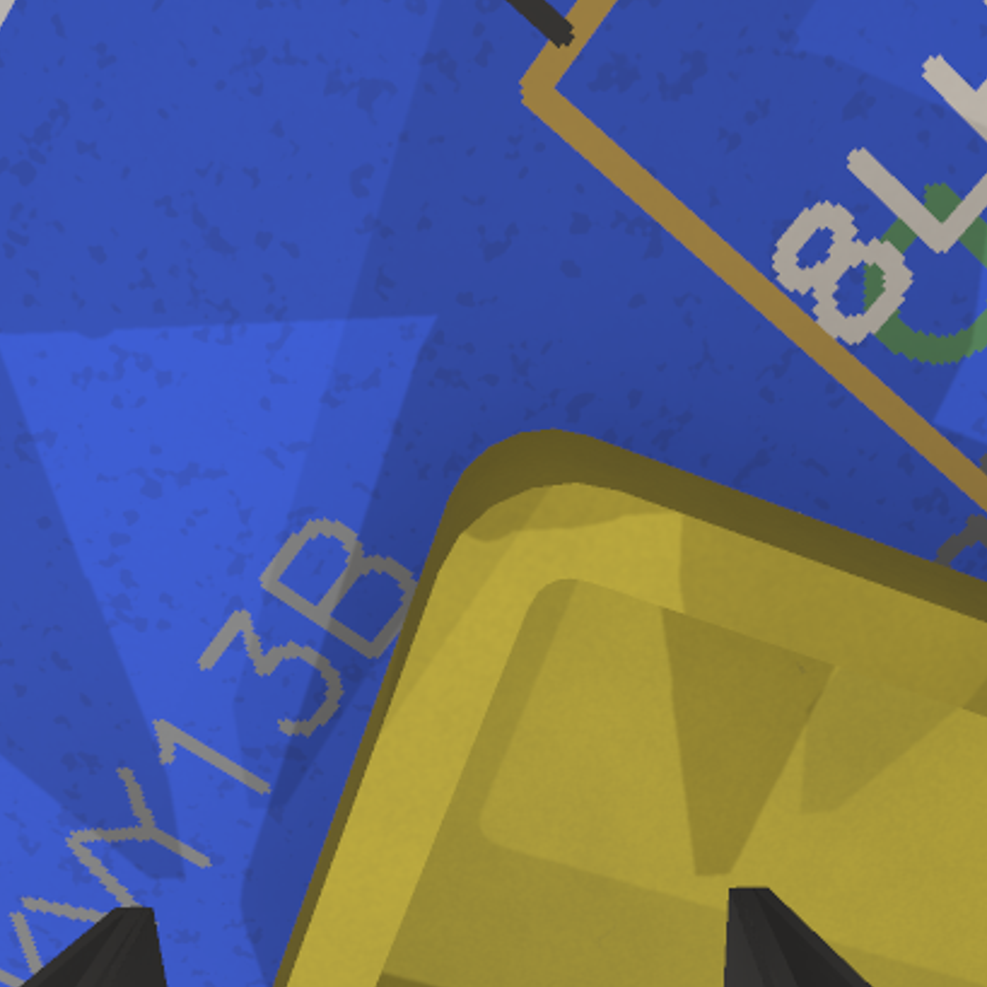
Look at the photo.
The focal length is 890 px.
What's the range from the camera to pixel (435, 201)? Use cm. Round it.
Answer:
8 cm
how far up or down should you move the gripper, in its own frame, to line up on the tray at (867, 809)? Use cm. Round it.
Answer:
1 cm up
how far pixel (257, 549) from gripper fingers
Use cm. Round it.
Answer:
5 cm
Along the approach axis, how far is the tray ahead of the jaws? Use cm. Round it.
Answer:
1 cm
